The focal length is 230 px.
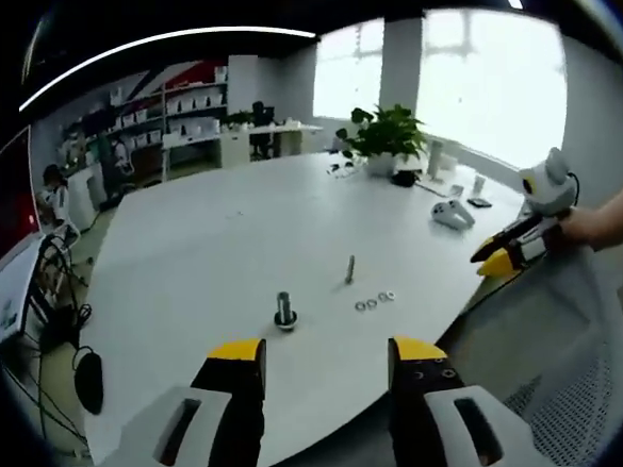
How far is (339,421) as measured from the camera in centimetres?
20.3

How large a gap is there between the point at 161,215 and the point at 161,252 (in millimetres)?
248

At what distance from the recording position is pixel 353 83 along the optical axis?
3095 mm

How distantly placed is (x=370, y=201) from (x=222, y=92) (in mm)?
5247

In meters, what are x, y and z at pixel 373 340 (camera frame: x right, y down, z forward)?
(0.094, 0.166, 0.311)

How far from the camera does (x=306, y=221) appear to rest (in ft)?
2.050

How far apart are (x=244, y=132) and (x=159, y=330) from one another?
297.9 centimetres

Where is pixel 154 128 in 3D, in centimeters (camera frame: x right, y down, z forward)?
(-359.2, -240.3, 380.1)

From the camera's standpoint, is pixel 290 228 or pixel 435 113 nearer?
pixel 290 228

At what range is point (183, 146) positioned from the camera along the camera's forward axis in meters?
4.315

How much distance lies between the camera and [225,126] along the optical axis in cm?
307.3

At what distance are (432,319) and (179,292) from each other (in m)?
0.480

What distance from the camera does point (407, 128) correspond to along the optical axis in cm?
88.6

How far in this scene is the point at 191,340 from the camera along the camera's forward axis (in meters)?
0.293

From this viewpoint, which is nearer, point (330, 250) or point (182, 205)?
point (330, 250)

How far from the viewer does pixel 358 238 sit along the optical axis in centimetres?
55.7

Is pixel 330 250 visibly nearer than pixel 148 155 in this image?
Yes
